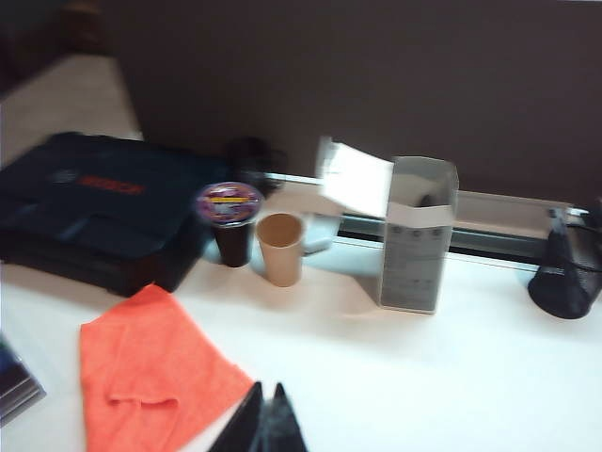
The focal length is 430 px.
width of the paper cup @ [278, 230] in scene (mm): 57
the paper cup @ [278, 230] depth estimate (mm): 636
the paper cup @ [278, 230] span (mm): 108
